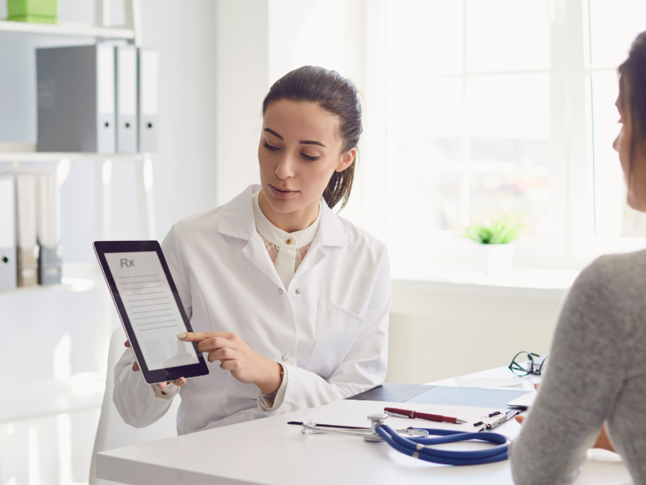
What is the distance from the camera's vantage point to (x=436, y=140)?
3.67 m

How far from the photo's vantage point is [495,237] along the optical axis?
3.28 meters

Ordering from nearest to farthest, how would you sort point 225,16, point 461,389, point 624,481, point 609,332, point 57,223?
1. point 609,332
2. point 624,481
3. point 461,389
4. point 57,223
5. point 225,16

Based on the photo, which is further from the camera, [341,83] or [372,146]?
[372,146]

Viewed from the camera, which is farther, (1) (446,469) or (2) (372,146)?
(2) (372,146)

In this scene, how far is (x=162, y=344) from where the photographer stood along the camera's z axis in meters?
1.47

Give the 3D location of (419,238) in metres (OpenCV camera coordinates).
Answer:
(0.39, -0.02, 3.72)

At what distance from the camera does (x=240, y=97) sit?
12.0 ft

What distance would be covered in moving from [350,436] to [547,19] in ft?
7.92

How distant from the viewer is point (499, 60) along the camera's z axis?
3.50 m

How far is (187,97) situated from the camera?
12.0 feet

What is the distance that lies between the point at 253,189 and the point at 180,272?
258 millimetres

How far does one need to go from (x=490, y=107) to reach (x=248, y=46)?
963mm

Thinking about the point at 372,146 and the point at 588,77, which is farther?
the point at 372,146

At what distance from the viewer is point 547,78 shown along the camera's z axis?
11.1 ft

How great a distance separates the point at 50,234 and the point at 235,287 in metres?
1.15

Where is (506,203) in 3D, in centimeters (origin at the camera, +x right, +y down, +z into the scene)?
(70, -15, 349)

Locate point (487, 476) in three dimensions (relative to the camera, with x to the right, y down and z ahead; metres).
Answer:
(0.21, 0.29, 1.16)

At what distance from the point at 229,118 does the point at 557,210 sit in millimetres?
1334

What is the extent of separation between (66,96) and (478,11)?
1586mm

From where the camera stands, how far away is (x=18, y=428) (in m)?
3.20

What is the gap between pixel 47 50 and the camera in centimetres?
300

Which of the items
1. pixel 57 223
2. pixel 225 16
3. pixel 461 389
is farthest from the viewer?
pixel 225 16
